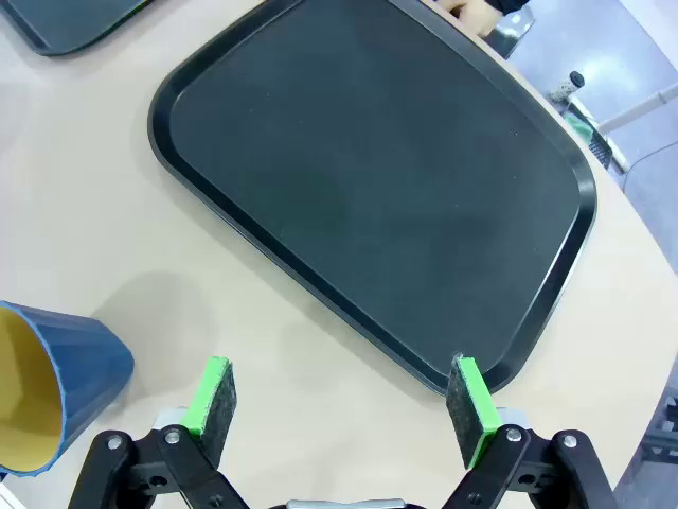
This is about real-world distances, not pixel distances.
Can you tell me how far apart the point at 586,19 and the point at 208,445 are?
2573 millimetres

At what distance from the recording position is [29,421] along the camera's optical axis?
0.147 metres

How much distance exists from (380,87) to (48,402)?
33.0cm

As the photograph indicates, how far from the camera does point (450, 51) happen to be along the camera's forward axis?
1.004 ft

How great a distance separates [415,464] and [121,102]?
358 mm

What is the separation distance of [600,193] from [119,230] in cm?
43.5

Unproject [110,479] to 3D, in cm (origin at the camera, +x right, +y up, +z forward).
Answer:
(-5.5, -5.2, 6.9)

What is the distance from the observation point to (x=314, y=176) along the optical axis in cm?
26.6

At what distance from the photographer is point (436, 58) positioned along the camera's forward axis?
30.1 centimetres

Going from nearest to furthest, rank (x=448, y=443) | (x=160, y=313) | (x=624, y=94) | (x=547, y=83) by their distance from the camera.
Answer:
(x=160, y=313)
(x=448, y=443)
(x=547, y=83)
(x=624, y=94)

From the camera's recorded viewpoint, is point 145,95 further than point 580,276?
No

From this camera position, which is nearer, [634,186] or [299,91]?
[299,91]

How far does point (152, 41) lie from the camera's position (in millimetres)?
256

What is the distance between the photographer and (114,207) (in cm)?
23.8

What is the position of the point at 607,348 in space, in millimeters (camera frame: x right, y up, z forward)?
(264, -85, 308)

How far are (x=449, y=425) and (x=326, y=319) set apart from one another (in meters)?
0.126

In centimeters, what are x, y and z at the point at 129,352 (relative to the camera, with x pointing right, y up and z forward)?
(-14.3, -6.1, 22.8)

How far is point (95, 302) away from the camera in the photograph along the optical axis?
0.747 feet

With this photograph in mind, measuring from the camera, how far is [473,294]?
0.279 m

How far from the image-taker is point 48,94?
0.763 ft

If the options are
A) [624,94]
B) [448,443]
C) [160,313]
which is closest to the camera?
[160,313]

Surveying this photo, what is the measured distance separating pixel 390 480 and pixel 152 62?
0.375m
